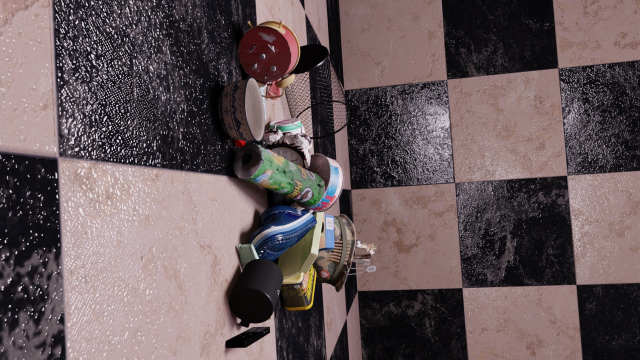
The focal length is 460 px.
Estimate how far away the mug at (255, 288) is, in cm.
83.0
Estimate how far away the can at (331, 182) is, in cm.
105.6
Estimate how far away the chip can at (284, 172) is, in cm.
92.2
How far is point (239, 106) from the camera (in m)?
0.80
